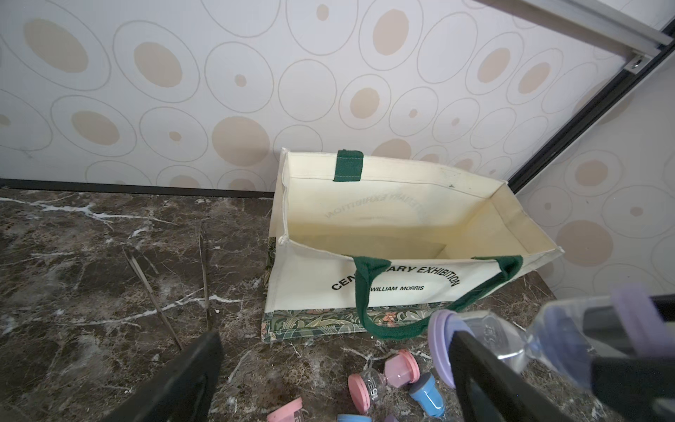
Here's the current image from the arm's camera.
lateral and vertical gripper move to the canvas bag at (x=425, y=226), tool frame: right 15 centimeters, down 12 centimeters
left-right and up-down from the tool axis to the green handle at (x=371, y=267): right 3 centimeters, down 5 centimeters
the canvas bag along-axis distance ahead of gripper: 28 centimeters
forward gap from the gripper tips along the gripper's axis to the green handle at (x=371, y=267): 10 centimeters
